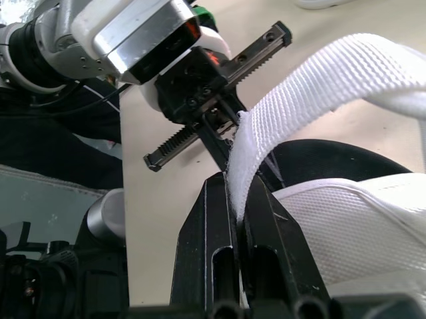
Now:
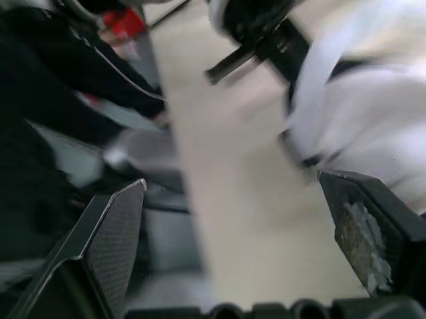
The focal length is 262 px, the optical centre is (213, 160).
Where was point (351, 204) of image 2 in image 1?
on the gripper
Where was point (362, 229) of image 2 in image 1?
on the gripper
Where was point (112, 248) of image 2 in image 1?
on the gripper
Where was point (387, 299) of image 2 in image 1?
on the gripper
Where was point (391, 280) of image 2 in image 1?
on the gripper
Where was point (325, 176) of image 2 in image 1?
on the gripper
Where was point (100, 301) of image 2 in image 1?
on the gripper
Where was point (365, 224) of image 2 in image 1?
on the gripper
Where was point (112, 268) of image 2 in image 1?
on the gripper
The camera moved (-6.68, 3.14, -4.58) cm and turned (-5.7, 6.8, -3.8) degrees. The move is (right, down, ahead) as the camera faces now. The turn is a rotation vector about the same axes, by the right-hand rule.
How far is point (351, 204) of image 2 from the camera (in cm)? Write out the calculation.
Match in image 1: it moves with the camera, so can't triangulate
Estimated depth: about 7.9 cm
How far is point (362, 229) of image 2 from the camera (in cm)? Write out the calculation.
Match in image 1: it moves with the camera, so can't triangulate
Estimated depth: about 7.4 cm
